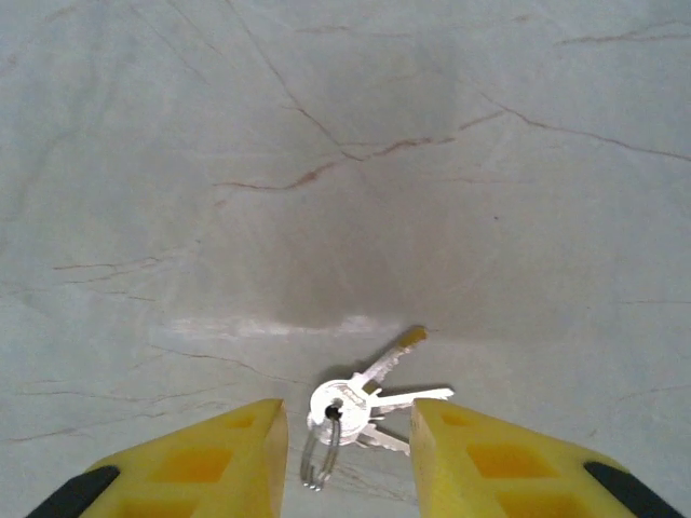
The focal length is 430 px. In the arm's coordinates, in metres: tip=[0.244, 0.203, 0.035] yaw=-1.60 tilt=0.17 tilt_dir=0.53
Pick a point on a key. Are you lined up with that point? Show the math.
Key: pixel (373, 436)
Going straight down, the gripper lands at: (354, 360)
Gap right in the picture: about 0.005 m
Gap up in the picture: about -0.026 m
Picture right, in the arm's axes = (cos(yaw), sin(yaw)) = (cos(-1.60), sin(-1.60)) = (-0.029, -1.000)
Picture up, in the arm's axes = (-sin(yaw), cos(yaw)) = (1.000, -0.029)
Move = gap right * picture right + gap up * picture up = 0.005 * (-0.029, -1.000) + (-0.026) * (1.000, -0.029) = (-0.026, -0.004) m
Goal = tip + move = (0.244, 0.203) + (-0.026, -0.004) = (0.218, 0.199) m
Length of the move = sqrt((-0.026)^2 + (-0.004)^2) = 0.026 m
Lined up (within 0.02 m)? 0.026 >= 0.02, so no
